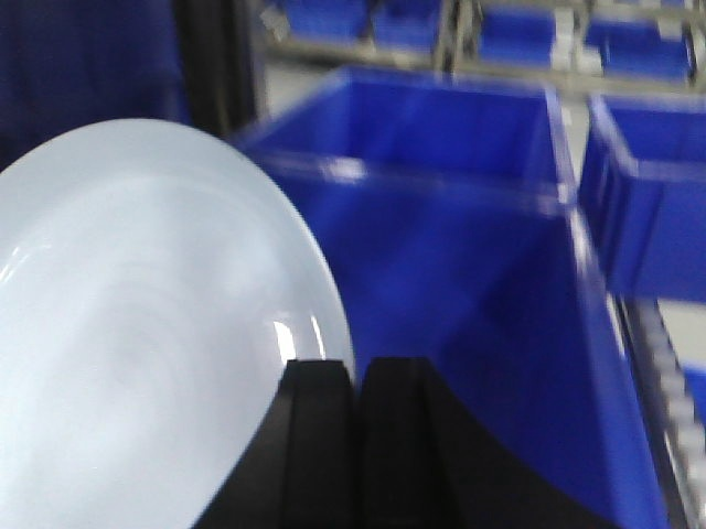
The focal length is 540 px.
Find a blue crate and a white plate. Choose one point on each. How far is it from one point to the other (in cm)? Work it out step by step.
Blue crate: pixel (381, 121), depth ~ 90.1 cm
White plate: pixel (166, 280), depth ~ 16.7 cm
Offset across the image ~ 24.1 cm
Depth offset = 90.1 - 16.7 = 73.4 cm
Distance = sqrt(offset across the image**2 + depth offset**2) = sqrt(24.1**2 + 73.4**2) = 77.3 cm
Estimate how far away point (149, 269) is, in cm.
17.0
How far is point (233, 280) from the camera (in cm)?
16.1
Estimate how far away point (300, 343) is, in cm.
15.6
